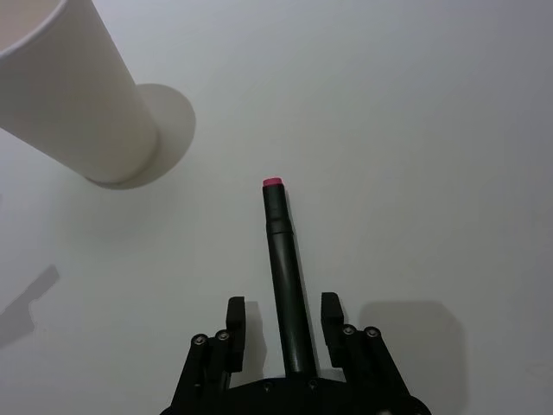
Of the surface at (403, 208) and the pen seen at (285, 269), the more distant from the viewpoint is the surface at (403, 208).
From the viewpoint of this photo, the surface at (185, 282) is 21.1 centimetres away.
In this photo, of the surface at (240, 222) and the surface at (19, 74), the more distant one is the surface at (240, 222).
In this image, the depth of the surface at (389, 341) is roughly 18.5 centimetres.
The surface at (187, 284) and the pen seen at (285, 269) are 6.6 centimetres apart.
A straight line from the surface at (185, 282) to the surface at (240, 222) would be 5.1 centimetres long.
